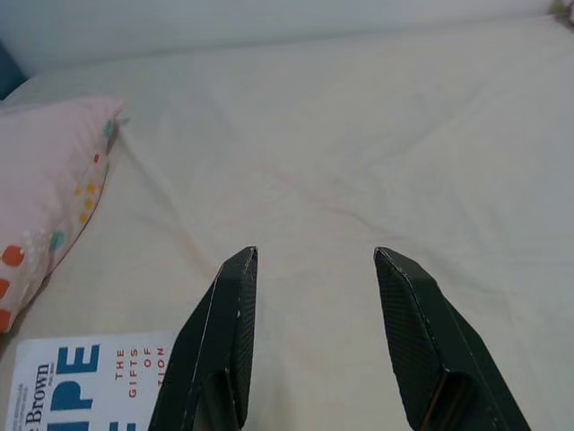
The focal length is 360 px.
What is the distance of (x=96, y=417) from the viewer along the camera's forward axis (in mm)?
335

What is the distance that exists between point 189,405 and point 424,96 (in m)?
0.685

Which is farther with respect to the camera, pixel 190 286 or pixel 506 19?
pixel 506 19

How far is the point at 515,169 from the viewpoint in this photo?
0.501 m

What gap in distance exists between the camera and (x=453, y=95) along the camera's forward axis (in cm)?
64.1

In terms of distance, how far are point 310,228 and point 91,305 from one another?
0.284 meters

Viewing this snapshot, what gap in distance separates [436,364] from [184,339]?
0.162 ft

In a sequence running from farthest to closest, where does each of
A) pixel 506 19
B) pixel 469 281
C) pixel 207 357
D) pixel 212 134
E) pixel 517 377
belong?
pixel 506 19 > pixel 212 134 > pixel 469 281 > pixel 517 377 > pixel 207 357

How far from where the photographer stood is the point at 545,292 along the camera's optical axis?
379 millimetres

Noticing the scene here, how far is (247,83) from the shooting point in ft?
2.483

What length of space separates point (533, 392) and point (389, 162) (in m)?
0.322

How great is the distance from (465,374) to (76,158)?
0.611 m

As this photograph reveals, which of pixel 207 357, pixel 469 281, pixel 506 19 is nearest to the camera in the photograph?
pixel 207 357

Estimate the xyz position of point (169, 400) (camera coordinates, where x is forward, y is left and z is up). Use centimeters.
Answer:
(6.2, 2.0, -3.2)

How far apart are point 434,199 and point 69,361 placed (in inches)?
17.90

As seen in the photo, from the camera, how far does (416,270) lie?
9.2 cm

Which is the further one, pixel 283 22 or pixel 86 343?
pixel 283 22

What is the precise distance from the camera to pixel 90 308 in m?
0.436

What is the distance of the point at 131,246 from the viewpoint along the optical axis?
0.492m

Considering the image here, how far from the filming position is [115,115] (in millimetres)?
658

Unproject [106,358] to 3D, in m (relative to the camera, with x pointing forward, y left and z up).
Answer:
(0.354, 0.177, -0.143)

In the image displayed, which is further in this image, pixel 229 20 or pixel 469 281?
pixel 229 20

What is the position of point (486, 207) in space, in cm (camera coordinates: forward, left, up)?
(46.1, -25.1, 0.5)
